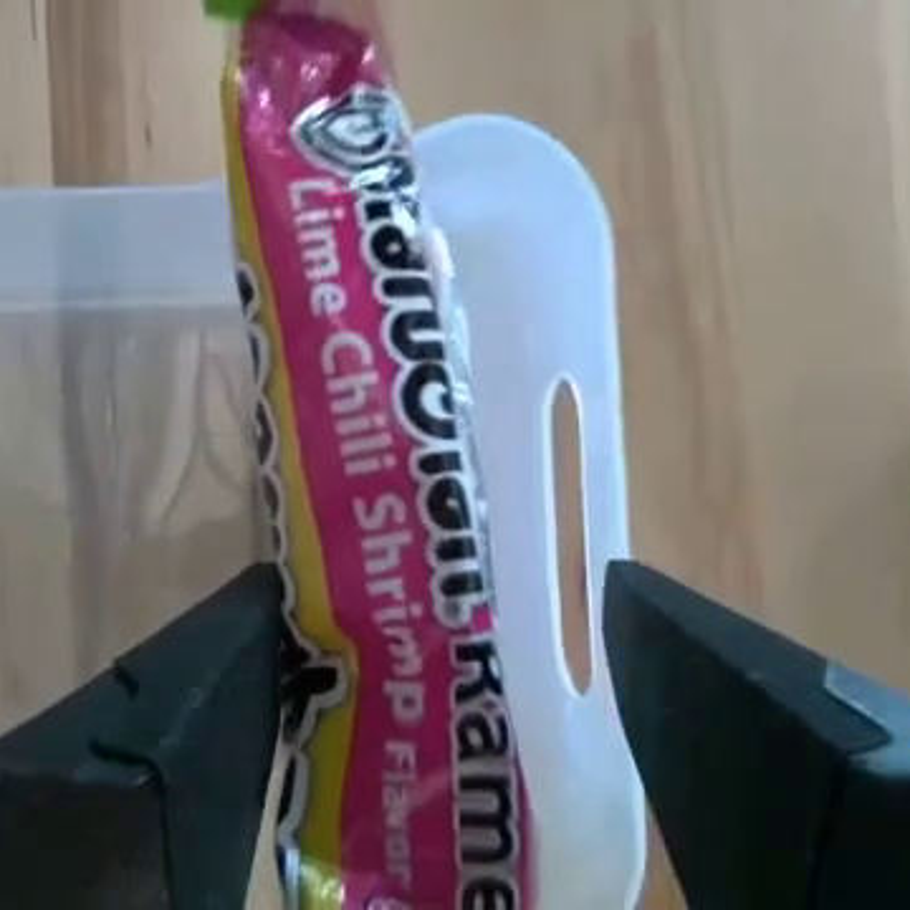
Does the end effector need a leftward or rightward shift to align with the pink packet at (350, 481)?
Left, no doubt.
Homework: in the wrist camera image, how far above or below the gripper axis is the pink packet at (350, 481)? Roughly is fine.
Moving 21 mm up aligns it.
